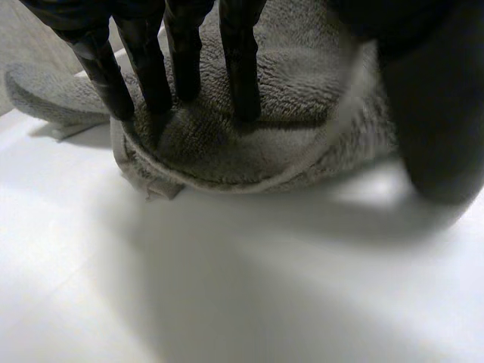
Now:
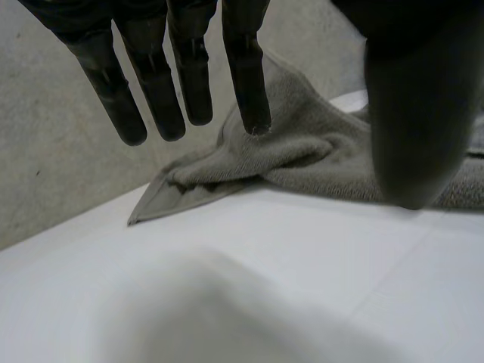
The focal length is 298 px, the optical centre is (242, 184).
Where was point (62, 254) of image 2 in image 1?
out of view
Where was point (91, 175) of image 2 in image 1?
out of view
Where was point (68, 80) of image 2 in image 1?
out of view
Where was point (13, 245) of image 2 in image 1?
out of view
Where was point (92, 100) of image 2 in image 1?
out of view
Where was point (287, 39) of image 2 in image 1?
out of view
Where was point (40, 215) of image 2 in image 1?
out of view
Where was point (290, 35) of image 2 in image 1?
out of view
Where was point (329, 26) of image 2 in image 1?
out of view
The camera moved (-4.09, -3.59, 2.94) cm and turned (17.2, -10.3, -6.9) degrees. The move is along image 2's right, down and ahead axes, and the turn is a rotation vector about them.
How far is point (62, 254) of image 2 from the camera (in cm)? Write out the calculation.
In image 1: out of view, so can't triangulate
Depth ≈ 39.8 cm
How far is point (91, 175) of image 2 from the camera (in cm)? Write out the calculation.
In image 1: out of view, so can't triangulate
Depth ≈ 57.0 cm
